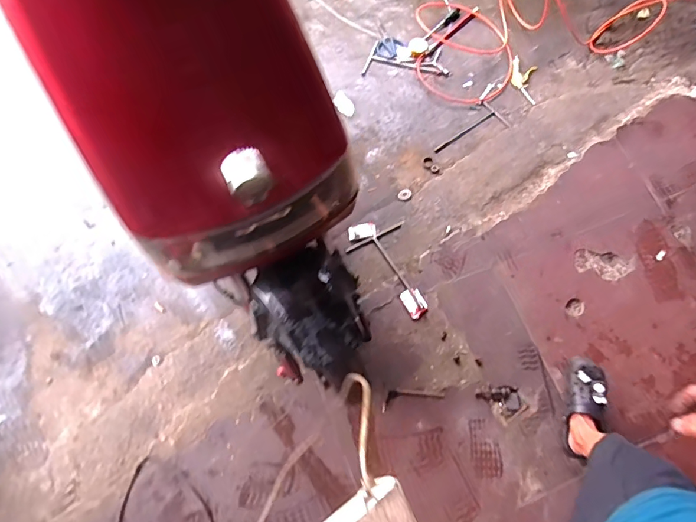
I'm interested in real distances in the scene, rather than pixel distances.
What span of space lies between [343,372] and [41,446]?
0.935 meters

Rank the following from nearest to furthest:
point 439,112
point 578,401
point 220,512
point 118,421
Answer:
1. point 578,401
2. point 220,512
3. point 118,421
4. point 439,112

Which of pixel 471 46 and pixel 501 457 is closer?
pixel 501 457

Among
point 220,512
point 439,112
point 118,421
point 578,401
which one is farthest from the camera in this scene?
point 439,112

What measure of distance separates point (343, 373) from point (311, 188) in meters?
0.434

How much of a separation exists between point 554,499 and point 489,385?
318 millimetres

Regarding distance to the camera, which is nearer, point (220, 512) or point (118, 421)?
point (220, 512)

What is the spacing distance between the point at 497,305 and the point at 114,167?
1023 mm

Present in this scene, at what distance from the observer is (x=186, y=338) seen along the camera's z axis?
4.536ft

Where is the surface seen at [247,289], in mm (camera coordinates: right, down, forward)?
(-196, 56, 928)

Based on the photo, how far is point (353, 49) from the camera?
69.32 inches

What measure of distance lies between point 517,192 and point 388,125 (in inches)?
20.27

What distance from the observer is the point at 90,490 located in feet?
4.027

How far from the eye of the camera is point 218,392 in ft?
4.255

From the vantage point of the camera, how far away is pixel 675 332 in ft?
3.982

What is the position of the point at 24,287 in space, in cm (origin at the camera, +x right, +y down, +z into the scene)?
(-99.2, 8.1, 150.8)

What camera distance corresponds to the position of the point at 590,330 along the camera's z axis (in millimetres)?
1245

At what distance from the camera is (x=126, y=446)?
1290 mm

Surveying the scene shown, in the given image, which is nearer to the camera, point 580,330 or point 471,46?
point 580,330

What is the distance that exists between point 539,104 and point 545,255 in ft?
2.011

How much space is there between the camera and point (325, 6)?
6.212 ft

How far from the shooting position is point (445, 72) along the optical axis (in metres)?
1.684

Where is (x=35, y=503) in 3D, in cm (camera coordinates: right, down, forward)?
(-81.9, 64.2, 128.5)
